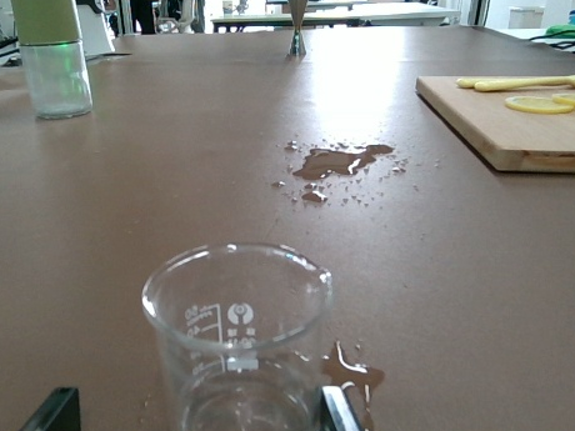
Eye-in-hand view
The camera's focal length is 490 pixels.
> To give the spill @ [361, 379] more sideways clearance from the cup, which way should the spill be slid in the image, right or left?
Right.
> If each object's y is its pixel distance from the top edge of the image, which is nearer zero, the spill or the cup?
The cup.
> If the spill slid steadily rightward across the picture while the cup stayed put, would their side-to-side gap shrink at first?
No.
